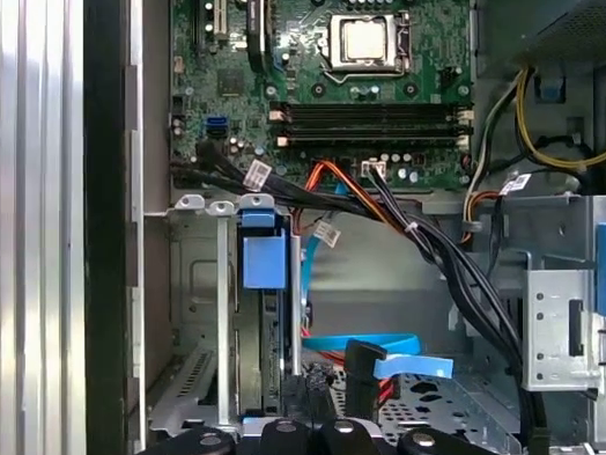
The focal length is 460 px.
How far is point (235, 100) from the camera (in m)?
0.37
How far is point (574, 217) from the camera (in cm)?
24.2
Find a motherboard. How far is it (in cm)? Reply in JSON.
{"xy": [320, 43], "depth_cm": 36.9}
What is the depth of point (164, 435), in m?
0.23
